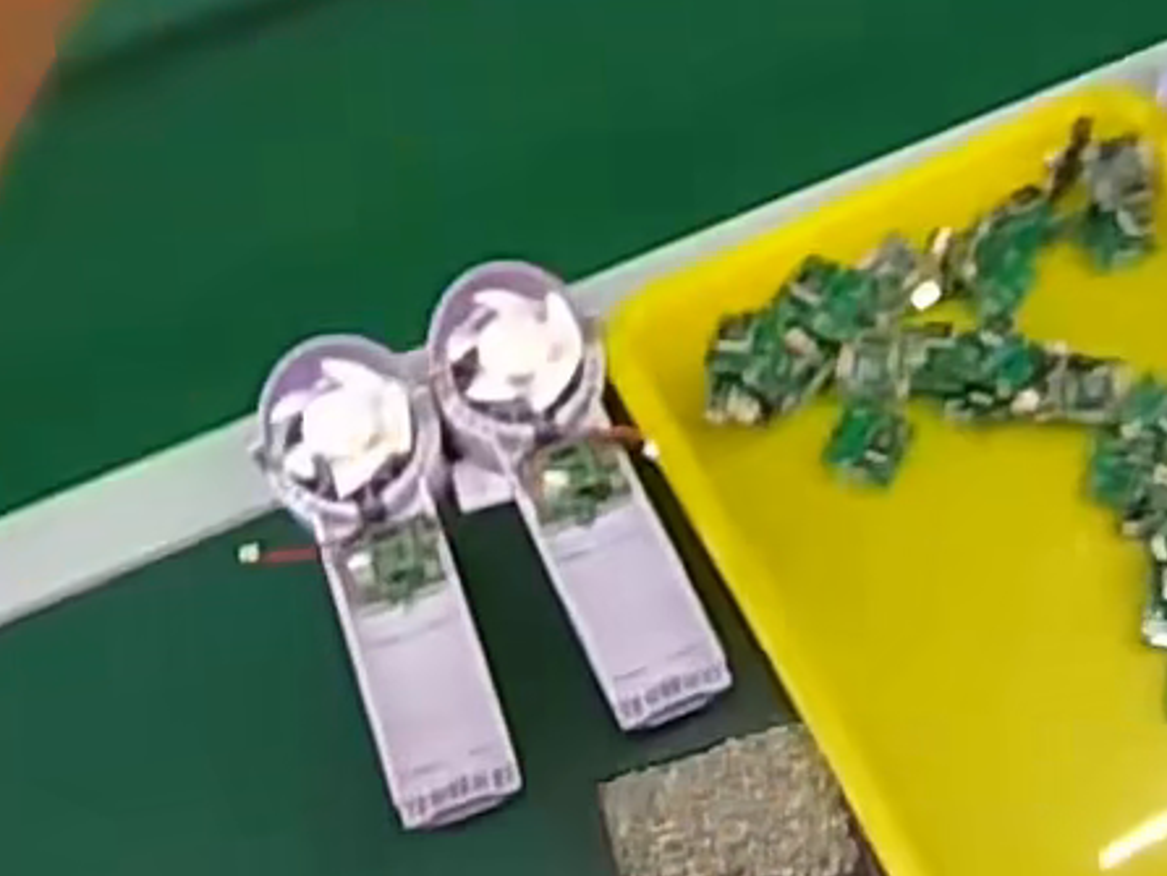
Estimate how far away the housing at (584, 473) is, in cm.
56.8
